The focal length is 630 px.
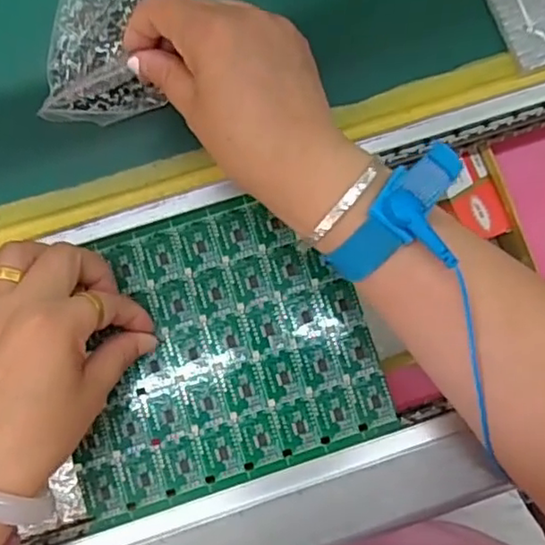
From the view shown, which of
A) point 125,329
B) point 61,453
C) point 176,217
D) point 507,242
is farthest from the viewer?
point 507,242

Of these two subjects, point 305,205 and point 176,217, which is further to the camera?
point 176,217

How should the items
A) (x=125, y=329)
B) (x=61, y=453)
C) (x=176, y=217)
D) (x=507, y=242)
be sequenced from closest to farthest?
(x=61, y=453)
(x=125, y=329)
(x=176, y=217)
(x=507, y=242)

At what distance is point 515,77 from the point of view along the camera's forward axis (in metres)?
0.36

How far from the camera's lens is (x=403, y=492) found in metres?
0.33

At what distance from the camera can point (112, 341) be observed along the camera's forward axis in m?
0.32

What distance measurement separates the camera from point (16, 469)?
0.855 feet

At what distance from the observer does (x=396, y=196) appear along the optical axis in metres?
0.27

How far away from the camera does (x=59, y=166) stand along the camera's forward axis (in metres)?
0.36

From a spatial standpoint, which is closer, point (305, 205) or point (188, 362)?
point (305, 205)

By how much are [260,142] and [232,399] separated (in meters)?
0.15

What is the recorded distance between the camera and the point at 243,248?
1.168 feet

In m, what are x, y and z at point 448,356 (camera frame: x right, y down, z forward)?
(0.081, 0.039, 0.290)

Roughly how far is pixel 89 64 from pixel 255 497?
25.4cm

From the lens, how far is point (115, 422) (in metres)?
0.34

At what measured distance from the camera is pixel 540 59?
0.36 m

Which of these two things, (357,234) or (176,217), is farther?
(176,217)

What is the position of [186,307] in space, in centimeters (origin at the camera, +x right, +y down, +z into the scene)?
(-4.8, 1.9, 35.0)

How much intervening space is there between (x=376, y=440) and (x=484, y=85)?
0.692ft

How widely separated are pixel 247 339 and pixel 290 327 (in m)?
0.03

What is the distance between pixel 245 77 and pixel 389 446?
0.671ft

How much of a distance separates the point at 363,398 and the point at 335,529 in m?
0.07

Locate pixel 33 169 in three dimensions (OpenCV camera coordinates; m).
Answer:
(-0.138, -0.059, 0.361)
